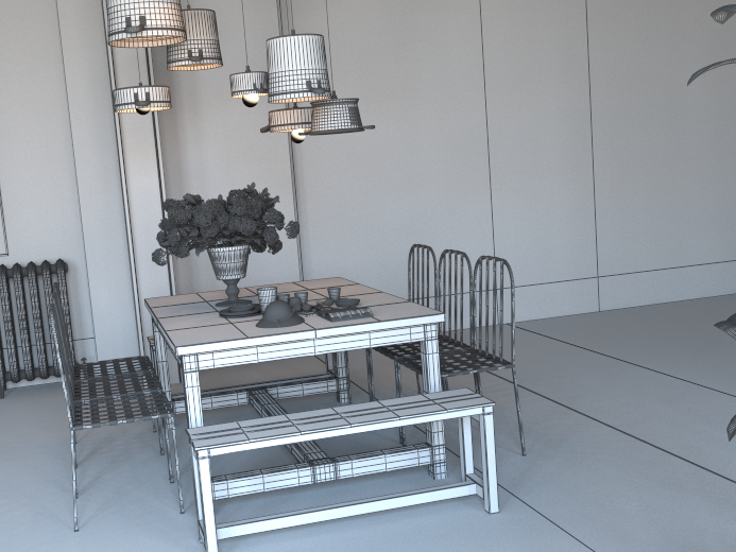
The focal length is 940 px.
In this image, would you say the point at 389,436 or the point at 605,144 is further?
the point at 605,144

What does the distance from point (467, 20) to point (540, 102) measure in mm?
952

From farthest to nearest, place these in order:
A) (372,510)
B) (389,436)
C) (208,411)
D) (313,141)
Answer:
(313,141)
(208,411)
(389,436)
(372,510)

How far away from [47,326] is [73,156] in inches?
52.2

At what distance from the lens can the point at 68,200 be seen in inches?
281

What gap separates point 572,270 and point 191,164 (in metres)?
3.53

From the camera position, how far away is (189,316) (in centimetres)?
480

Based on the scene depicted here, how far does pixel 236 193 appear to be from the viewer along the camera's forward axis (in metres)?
5.16

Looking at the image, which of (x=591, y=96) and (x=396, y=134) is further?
(x=591, y=96)

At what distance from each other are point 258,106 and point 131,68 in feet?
3.67

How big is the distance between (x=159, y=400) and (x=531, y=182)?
4.78m

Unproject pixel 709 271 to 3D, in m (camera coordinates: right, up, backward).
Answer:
(3.17, 0.04, -8.94)

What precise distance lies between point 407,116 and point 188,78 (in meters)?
1.86

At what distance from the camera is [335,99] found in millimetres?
4815

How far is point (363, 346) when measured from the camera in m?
4.27

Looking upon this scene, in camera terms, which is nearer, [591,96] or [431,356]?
[431,356]

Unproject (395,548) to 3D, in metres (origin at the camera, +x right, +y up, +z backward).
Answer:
(0.11, -1.07, -3.69)

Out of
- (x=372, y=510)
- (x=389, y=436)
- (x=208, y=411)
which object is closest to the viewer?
(x=372, y=510)

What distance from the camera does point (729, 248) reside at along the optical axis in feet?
29.4

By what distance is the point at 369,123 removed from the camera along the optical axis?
7.81 meters

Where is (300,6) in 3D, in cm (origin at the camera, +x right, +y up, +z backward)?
(-55, 215, -754)

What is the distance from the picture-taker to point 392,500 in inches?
156

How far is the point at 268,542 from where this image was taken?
382 centimetres
